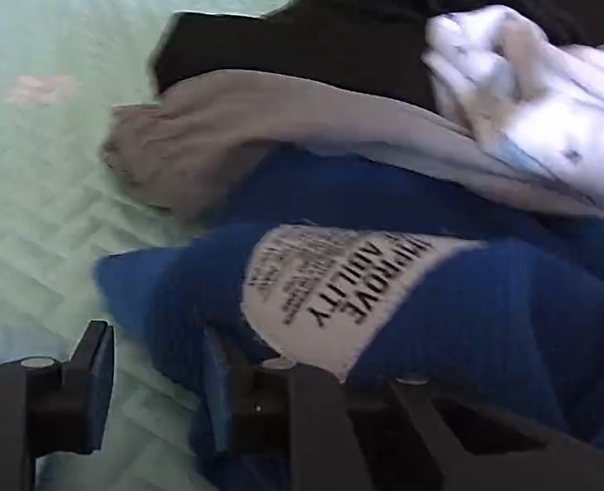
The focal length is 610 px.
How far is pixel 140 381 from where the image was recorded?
185 mm

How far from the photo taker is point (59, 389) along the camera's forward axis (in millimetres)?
87

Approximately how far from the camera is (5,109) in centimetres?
30.3

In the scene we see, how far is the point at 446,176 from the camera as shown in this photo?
0.624 ft

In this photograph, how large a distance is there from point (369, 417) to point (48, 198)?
8.00 inches

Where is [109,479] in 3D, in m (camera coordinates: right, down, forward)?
(-0.051, 0.067, 0.157)

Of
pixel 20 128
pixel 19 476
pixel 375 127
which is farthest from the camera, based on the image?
pixel 20 128

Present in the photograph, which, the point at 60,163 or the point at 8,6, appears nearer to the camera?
the point at 60,163

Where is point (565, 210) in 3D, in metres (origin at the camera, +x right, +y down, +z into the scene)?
(0.084, -0.009, 0.182)

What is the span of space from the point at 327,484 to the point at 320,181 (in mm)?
133

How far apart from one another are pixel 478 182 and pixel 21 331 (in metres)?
0.15

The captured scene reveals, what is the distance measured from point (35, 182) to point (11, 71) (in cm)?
12.9

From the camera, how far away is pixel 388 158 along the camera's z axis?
19.4 cm

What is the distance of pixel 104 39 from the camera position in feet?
1.28

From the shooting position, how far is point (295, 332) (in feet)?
0.44

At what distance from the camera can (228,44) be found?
24.1 cm

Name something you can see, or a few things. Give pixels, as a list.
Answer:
- blue garment (491,312)

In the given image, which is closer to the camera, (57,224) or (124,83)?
(57,224)
